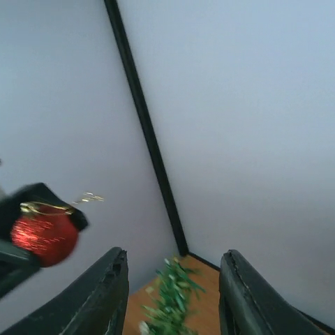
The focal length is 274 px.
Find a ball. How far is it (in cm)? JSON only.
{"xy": [45, 237], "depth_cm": 20.0}
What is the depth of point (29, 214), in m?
0.207
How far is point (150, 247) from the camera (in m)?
0.962
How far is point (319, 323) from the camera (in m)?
0.628
